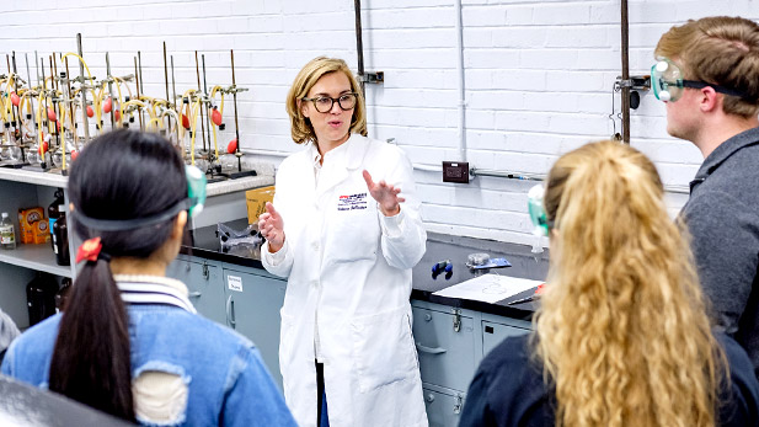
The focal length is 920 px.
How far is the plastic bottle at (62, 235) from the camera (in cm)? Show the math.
Edge pixels: (59, 205), (63, 266)
True span ≈ 27.5 cm
Span in pixels = √((63 − 59)² + (266 − 205)²) = 61 px
Depth = focal length × true span / span in pixels = 920 × 27.5 / 61 = 414.8 cm
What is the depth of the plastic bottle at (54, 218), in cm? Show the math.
Edge pixels: (54, 190), (54, 246)
True span ≈ 25.6 cm
Span in pixels = 246 − 190 = 56 px
Depth = focal length × true span / span in pixels = 920 × 25.6 / 56 = 420.6 cm
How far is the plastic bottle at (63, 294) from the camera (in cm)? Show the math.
Edge pixels: (67, 277), (56, 311)
True span ≈ 17.6 cm
Span in pixels = √((67 − 56)² + (311 − 277)²) = 36 px
Depth = focal length × true span / span in pixels = 920 × 17.6 / 36 = 449.8 cm
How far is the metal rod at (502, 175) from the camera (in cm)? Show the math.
Edge pixels: (469, 172), (545, 177)
True span ≈ 28.2 cm
Span in pixels = √((545 − 469)² + (177 − 172)²) = 76 px
Depth = focal length × true span / span in pixels = 920 × 28.2 / 76 = 341.4 cm
